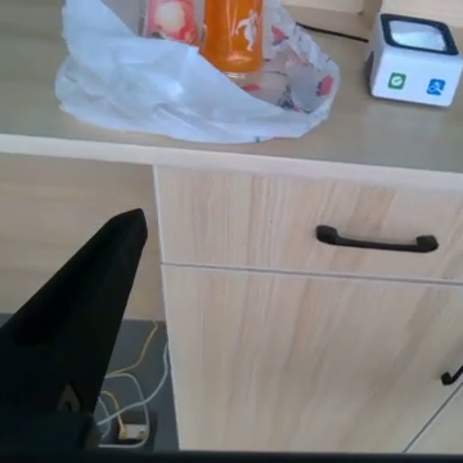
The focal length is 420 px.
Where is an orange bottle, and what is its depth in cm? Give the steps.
Position in the image: (225, 46)
Edge pixels: (206, 37), (261, 37)
Size in the image = 261 - 206 = 55 px
Physical size ≈ 5.8 cm
Distance = focal length * physical size / size in the image = 420 * 5.8 / 55 = 44.3 cm
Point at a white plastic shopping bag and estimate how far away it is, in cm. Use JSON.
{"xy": [140, 84], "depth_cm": 30.3}
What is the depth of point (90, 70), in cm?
31.3
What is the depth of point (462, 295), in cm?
51.7
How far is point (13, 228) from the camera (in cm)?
101.8
